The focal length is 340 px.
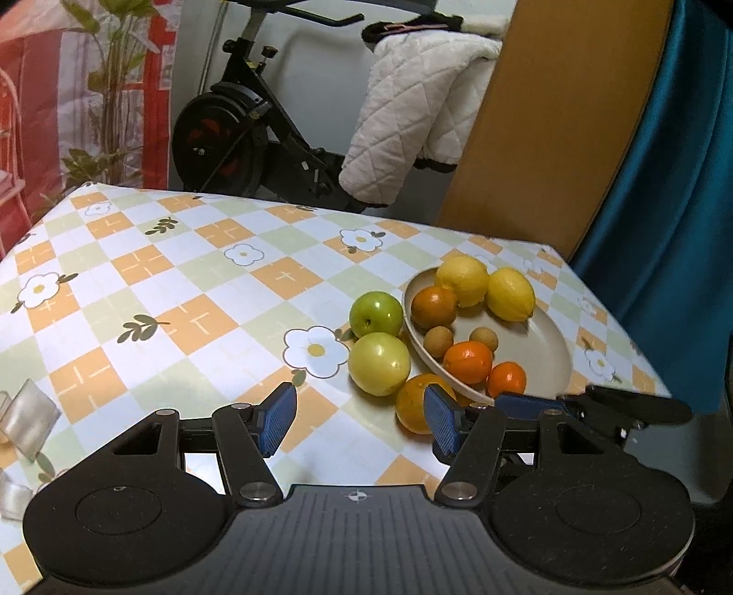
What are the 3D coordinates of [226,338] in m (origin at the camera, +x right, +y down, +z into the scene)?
(-0.110, 0.023, 0.268)

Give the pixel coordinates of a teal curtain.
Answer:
(664, 229)

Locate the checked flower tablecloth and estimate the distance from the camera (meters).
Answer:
(193, 284), 0.305 meters

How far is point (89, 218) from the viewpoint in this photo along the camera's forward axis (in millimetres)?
340

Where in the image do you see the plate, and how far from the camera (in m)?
(541, 353), 0.342 m

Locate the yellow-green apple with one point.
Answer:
(379, 363)

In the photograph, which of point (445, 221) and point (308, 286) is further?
point (445, 221)

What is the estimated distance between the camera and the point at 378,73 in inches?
28.68

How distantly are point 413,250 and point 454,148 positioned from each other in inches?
18.90

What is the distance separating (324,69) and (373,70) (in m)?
0.511

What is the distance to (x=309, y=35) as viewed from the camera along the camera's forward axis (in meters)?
1.021

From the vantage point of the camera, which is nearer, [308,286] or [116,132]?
[308,286]

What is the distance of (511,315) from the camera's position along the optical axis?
1.146ft

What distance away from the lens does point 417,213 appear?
4.291 feet

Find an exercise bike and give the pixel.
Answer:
[238, 133]

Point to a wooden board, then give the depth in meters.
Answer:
[550, 115], 0.505 meters

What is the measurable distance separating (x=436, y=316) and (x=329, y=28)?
51.10 inches

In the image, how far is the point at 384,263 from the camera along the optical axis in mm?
412

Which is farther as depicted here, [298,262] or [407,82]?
[407,82]

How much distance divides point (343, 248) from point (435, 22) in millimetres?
798

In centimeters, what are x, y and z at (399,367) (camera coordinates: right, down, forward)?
(2.9, 4.2, 24.6)

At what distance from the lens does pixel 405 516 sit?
5.4 cm

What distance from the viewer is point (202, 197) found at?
440 millimetres
